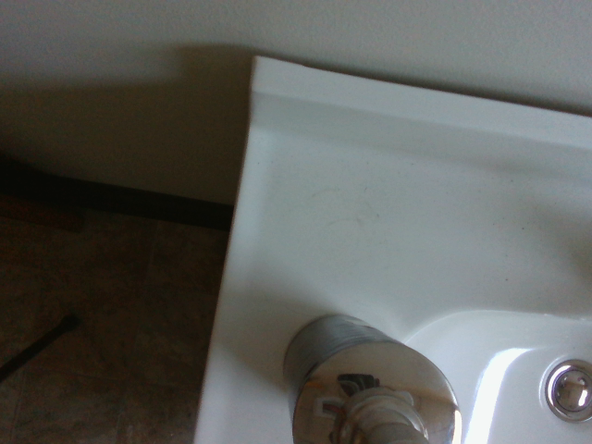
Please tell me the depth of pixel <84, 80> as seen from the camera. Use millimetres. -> 392 mm.
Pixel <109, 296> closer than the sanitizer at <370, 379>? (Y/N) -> N.
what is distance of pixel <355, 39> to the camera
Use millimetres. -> 271 mm.
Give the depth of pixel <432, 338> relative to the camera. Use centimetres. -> 34.7 cm.
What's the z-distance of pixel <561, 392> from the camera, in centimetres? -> 35.3 cm.
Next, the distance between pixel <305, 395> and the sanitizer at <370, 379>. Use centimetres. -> 2.4 cm.
